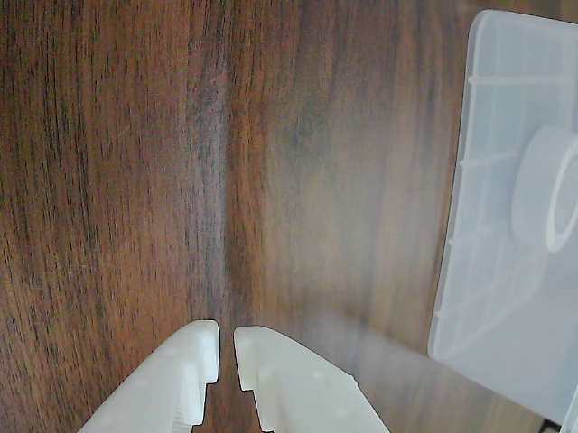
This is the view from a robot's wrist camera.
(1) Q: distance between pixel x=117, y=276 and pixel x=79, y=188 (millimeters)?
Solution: 47 mm
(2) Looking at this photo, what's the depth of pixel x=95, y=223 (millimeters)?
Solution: 110 mm
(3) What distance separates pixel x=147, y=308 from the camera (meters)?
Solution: 0.126 m
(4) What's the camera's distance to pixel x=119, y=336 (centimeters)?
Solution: 12.4 cm
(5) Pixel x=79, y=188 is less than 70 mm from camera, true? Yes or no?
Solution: no
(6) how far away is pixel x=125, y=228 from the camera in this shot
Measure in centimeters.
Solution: 11.5 cm
